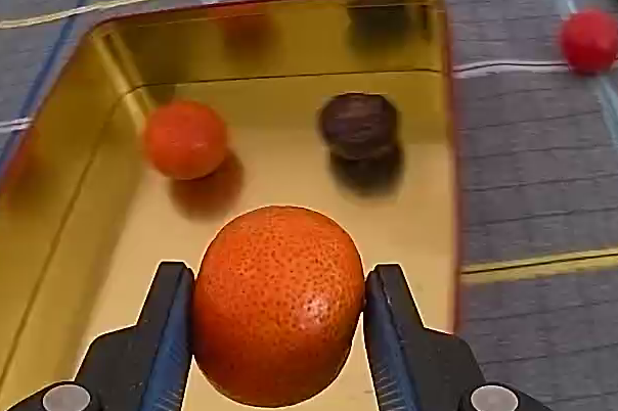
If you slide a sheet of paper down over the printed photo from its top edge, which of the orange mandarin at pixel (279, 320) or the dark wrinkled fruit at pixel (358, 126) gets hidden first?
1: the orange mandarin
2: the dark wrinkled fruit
2
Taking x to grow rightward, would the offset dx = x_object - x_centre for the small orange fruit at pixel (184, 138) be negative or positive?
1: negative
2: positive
1
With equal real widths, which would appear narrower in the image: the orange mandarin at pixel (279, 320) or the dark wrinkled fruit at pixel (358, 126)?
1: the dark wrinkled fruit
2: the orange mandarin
1
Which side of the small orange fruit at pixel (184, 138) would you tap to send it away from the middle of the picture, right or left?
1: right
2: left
1
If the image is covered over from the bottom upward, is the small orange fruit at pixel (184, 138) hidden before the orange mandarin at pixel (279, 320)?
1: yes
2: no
2
